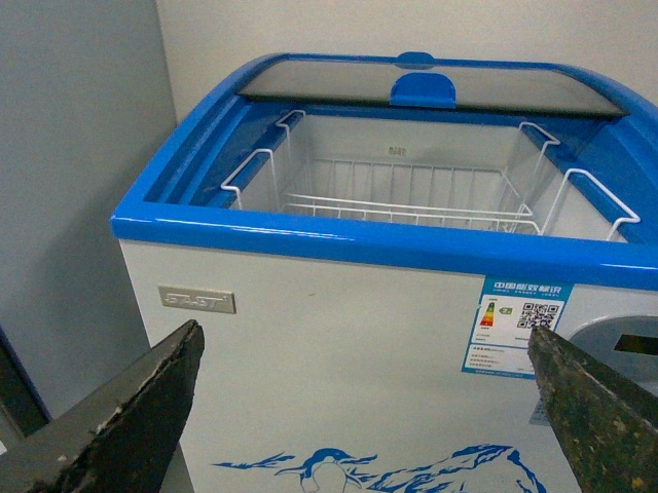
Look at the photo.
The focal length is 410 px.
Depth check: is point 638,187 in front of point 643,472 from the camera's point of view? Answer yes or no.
no
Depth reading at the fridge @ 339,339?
36.8 cm
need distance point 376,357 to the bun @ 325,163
I don't see the bun anywhere in the frame.
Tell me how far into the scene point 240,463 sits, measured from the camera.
50.7 cm
